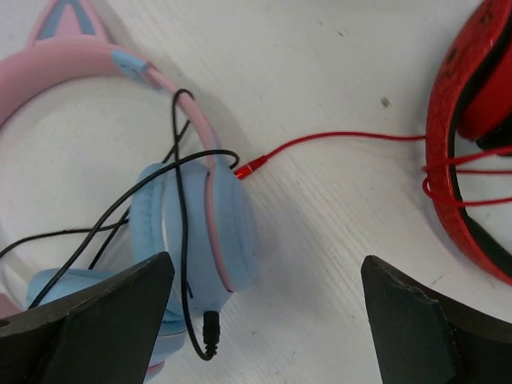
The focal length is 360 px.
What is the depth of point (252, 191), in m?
0.243
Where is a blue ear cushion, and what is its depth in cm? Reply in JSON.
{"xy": [233, 210], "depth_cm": 18.1}
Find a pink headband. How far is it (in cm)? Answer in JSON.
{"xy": [68, 47], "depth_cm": 21.3}
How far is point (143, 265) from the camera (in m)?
0.125
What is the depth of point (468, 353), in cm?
6.7
